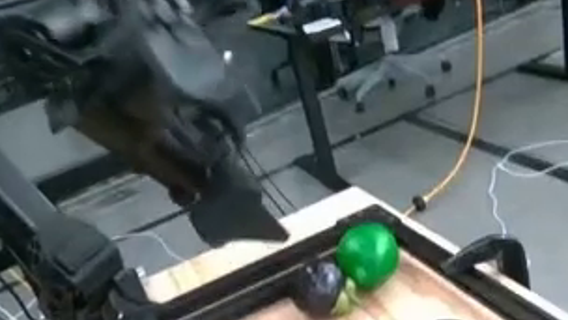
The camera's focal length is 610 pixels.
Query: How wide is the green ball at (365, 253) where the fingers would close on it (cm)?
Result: 6.7 cm
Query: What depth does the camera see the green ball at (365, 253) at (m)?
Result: 0.647 m
